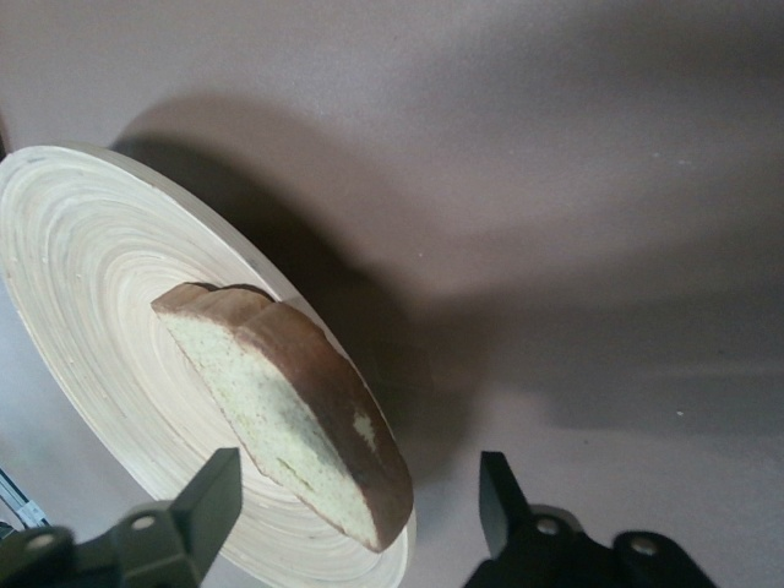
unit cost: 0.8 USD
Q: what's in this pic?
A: A wrist-camera view of a piece of bread on a round pale plate, with black gripper jaws at the bottom of the frame.
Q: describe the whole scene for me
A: A cut piece of bread with a brown crust and pale inside rests on a round, light wood-look plate with swirling rings. The plate sits on a plain grayish-brown surface with dark shadows to its right. Two black gripper fingers show at the bottom edge, and a bit of something metallic or clear pokes in at the lower left.
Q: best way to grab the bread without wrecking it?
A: Close the jaws slowly on the crust with light force so the soft crumb doesn't get squashed.
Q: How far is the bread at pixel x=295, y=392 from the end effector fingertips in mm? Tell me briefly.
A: Looks like 41 mm.
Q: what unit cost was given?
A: The unit cost given is 0.8 USD.
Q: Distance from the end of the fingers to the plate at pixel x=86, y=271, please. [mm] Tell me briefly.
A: About 226 mm straight-line.
